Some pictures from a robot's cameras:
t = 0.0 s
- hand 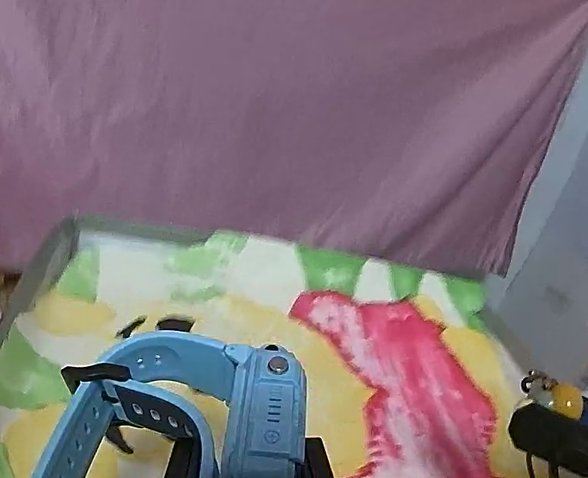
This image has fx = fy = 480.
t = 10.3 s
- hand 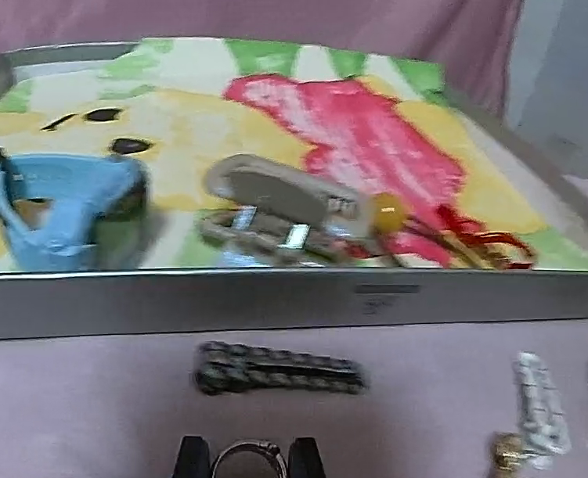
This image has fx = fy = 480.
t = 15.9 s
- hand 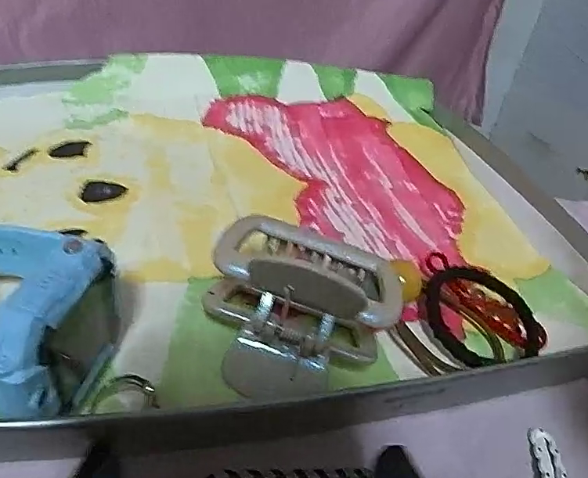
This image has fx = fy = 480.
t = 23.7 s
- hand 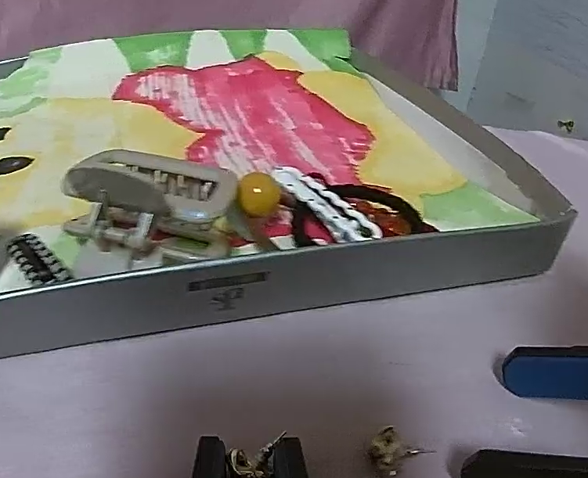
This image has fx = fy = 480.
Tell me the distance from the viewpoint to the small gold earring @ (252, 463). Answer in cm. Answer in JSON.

{"estimate_cm": 11.6}

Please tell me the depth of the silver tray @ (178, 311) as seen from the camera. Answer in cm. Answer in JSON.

{"estimate_cm": 14.1}

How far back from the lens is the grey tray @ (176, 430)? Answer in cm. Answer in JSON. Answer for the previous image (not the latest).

{"estimate_cm": 11.0}

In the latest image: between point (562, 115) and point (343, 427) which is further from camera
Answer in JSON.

{"estimate": "point (562, 115)"}

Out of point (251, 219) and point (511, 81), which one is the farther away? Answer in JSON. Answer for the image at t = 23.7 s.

{"estimate": "point (511, 81)"}

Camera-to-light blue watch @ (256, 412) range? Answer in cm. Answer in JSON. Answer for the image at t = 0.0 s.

{"estimate_cm": 9.9}

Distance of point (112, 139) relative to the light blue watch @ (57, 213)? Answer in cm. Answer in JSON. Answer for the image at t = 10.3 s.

{"estimate_cm": 13.4}

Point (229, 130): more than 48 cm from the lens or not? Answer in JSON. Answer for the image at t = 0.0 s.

{"estimate": true}

